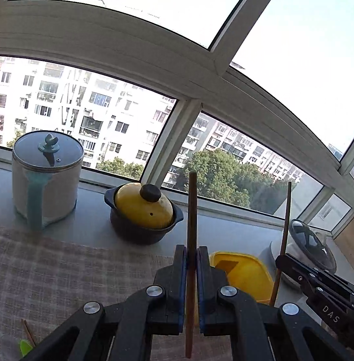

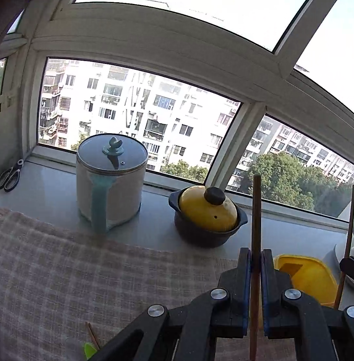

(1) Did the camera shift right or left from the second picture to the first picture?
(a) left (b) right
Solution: b
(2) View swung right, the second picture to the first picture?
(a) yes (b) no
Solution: a
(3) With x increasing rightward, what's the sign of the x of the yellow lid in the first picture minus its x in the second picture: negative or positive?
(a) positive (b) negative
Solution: b
